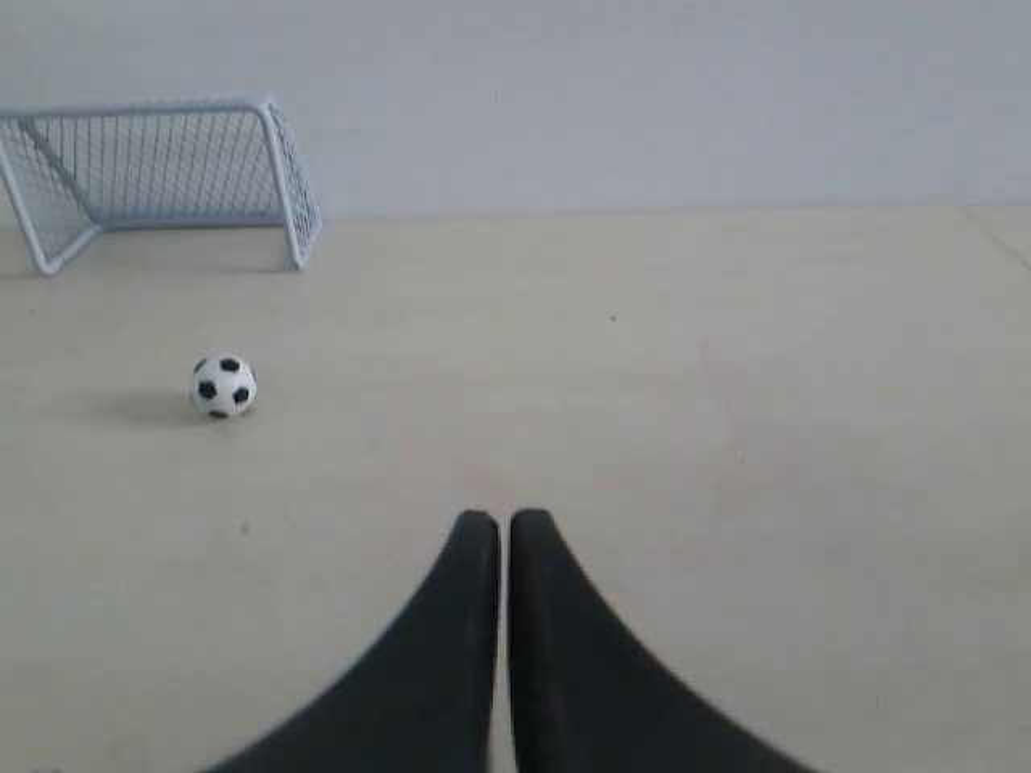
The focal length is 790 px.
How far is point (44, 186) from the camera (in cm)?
62.4
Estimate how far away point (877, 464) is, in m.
0.406
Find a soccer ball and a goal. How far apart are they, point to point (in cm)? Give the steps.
Soccer ball: at (223, 384), depth ≈ 43.7 cm
Goal: at (160, 169), depth ≈ 64.8 cm
Offset across the image ≈ 20.8 cm
Depth offset = 64.8 − 43.7 = 21.1 cm
Total distance = √(offset across the image² + depth offset²) = √(20.8² + 21.1²) = 29.6 cm
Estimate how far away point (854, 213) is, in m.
0.662
